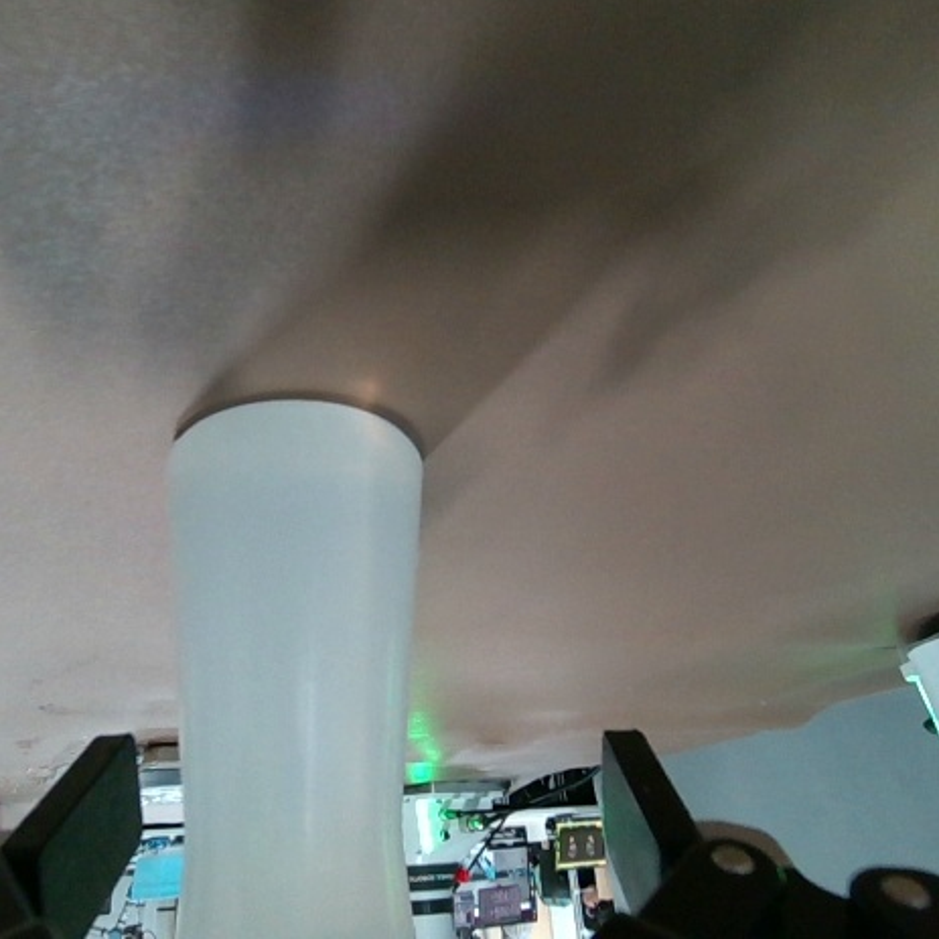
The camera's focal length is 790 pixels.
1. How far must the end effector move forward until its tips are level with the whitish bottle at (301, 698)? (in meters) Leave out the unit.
0.020
